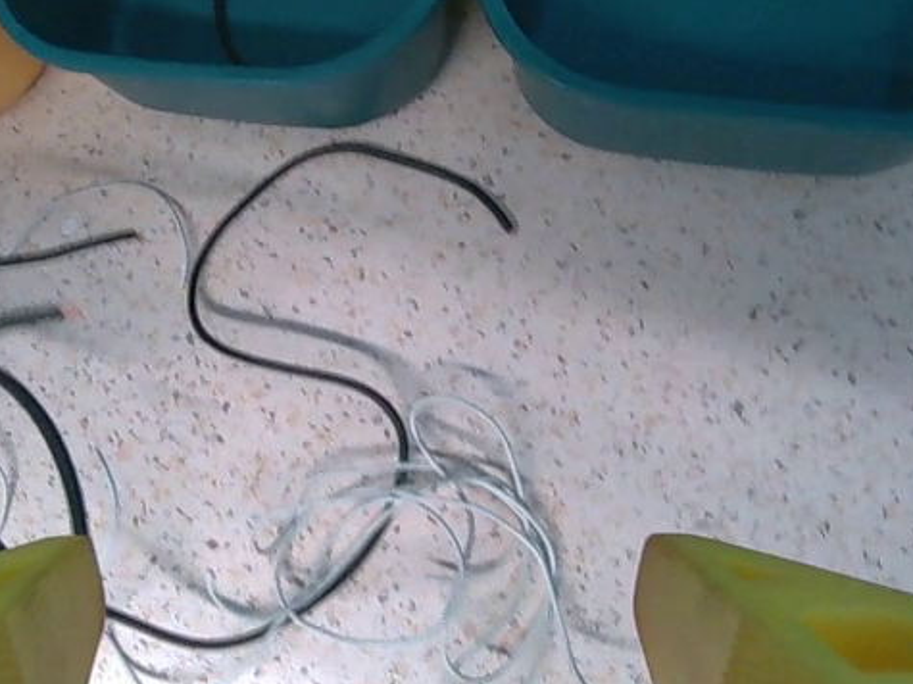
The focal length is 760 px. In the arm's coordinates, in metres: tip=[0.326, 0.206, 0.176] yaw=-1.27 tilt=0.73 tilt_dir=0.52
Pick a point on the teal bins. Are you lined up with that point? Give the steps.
Teal bins: pixel (698, 116)
Spot straight below the gripper: (461, 517)
Gap right in the image ≈ 0.071 m
Gap up in the image ≈ 0.101 m
Image right, in the arm's axes = (cos(yaw), sin(yaw)) = (cos(-1.27), sin(-1.27)) = (0.296, -0.955)
Image up, in the arm's axes = (-sin(yaw), cos(yaw)) = (0.955, 0.296)
Move = gap right * image right + gap up * image up = 0.071 * (0.296, -0.955) + 0.101 * (0.955, 0.296) = (0.117, -0.038) m
Target = tip + move = (0.326, 0.206) + (0.117, -0.038) = (0.443, 0.168) m
Distance to move = sqrt(0.117^2 + (-0.038)^2) = 0.123 m
Lined up (within 0.02 m)? 0.123 >= 0.02, so no
